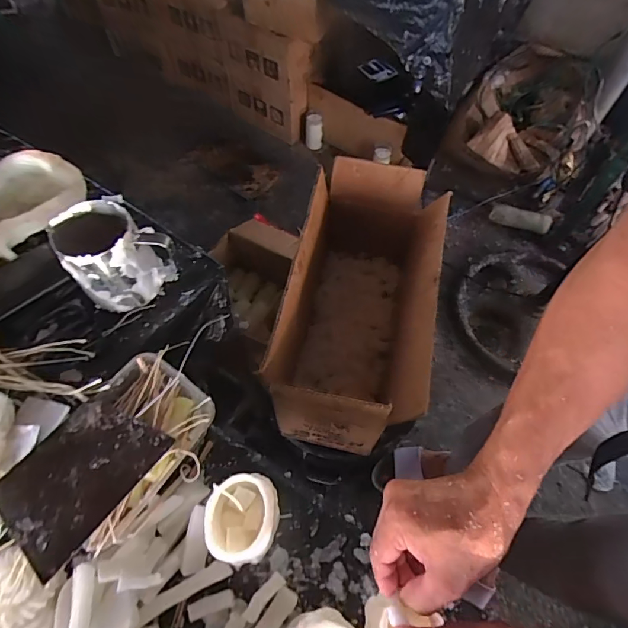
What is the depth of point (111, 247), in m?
0.454
